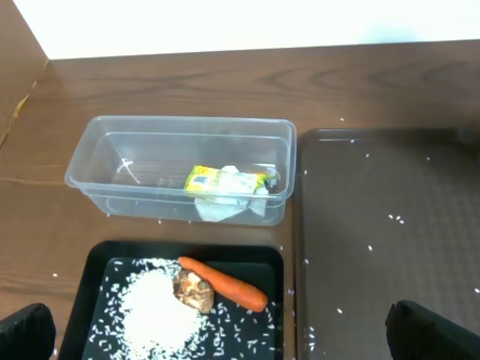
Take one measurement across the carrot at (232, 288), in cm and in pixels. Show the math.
Actual size: about 13.4 cm
Opposite edges: (178, 261), (266, 305)
Size in the image = sqrt((266 - 178)^2 + (305 - 261)^2) = 98 px
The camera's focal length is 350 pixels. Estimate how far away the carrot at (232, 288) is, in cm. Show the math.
Distance = focal length * actual size / size in the image = 350 * 13.4 / 98 = 47.9 cm
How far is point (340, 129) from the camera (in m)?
0.594
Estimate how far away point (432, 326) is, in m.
0.077
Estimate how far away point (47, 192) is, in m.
0.613
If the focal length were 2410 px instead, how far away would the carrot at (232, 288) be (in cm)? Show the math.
Distance = focal length * actual size / size in the image = 2410 * 13.4 / 98 = 329.5 cm
